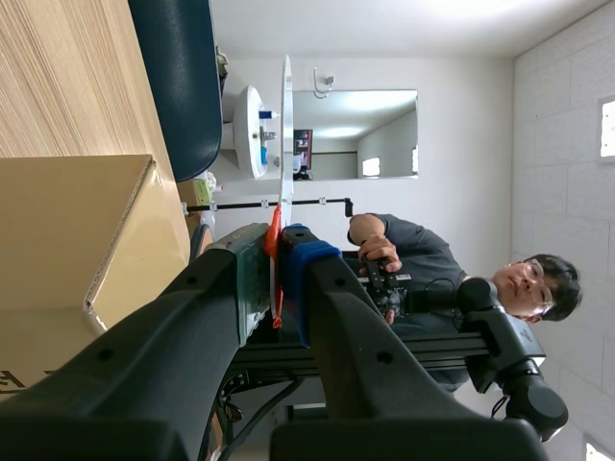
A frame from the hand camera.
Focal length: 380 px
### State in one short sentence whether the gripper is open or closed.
The gripper is closed, with its fingers pressed together around something thin.

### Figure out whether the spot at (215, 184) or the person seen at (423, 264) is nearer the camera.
person seen at (423, 264)

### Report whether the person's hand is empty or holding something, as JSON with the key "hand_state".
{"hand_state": "holding something"}

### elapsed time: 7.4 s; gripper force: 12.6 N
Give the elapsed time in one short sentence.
The elapsed time is 7.4 s.

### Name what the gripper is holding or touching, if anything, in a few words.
a thin, flat, pale object

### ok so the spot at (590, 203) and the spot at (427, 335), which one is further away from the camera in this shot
spot at (590, 203)

